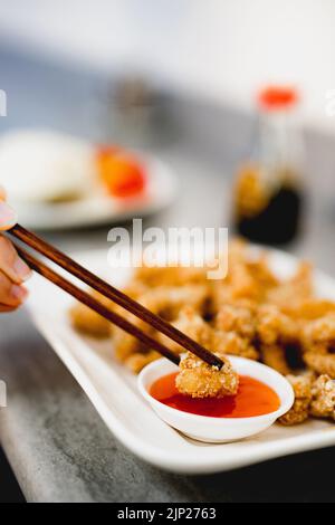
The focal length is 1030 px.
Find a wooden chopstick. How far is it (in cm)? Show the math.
Location: (108, 294)
Opposite edges: (8, 231), (220, 368)
Size in pixels = sqrt((220 - 8)^2 + (368 - 231)^2) = 252 px
Real size ≈ 14.3 cm
Depth = focal length * real size / size in pixels = 1030 * 14.3 / 252 = 58.4 cm
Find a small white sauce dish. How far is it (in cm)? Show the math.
Location: (218, 423)
Opposite edges: (143, 397), (292, 404)
Size in pixels = sqrt((292 - 143)^2 + (404 - 397)^2) = 149 px
Real size ≈ 8.2 cm
Depth = focal length * real size / size in pixels = 1030 * 8.2 / 149 = 56.7 cm
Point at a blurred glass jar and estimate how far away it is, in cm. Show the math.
Location: (271, 173)
Opposite edges: (264, 242), (281, 87)
Size in pixels = sqrt((281 - 264)^2 + (242 - 87)^2) = 156 px
Real size ≈ 13.5 cm
Depth = focal length * real size / size in pixels = 1030 * 13.5 / 156 = 89.1 cm
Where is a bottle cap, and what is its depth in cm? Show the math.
Location: (277, 97)
Opposite edges: (257, 98), (298, 96)
Size in pixels = sqrt((298 - 257)^2 + (98 - 96)^2) = 41 px
Real size ≈ 3.3 cm
Depth = focal length * real size / size in pixels = 1030 * 3.3 / 41 = 82.9 cm
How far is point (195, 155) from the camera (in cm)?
125.1
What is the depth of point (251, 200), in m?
0.899
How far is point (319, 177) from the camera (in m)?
1.055
